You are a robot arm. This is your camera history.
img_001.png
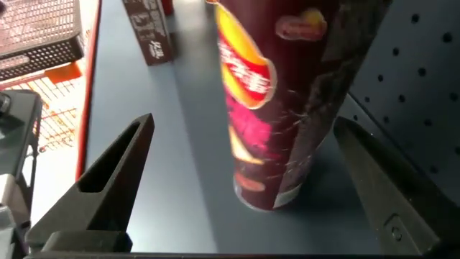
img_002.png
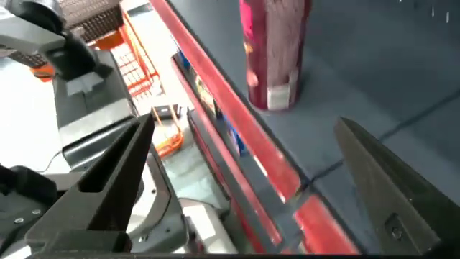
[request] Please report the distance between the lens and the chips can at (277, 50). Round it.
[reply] 22 cm
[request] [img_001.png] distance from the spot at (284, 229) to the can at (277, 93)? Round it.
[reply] 17 cm
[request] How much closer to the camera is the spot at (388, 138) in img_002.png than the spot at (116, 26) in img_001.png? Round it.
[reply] 20 cm
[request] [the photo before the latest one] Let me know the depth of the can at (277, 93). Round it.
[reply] 10 cm
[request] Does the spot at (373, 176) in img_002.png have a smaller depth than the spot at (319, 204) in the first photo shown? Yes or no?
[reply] yes
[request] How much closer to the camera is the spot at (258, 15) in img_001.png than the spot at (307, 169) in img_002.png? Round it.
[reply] 18 cm
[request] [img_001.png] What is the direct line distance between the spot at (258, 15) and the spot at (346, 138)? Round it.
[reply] 7 cm
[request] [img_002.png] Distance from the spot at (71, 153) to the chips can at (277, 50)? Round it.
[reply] 39 cm
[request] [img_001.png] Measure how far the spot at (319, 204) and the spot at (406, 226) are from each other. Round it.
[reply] 18 cm
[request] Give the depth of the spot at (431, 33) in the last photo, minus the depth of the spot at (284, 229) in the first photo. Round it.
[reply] 11 cm
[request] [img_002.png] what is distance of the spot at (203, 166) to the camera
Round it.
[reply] 138 cm
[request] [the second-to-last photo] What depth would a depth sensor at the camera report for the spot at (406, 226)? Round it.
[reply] 7 cm
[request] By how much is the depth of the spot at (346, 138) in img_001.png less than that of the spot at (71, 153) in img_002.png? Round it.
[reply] 30 cm
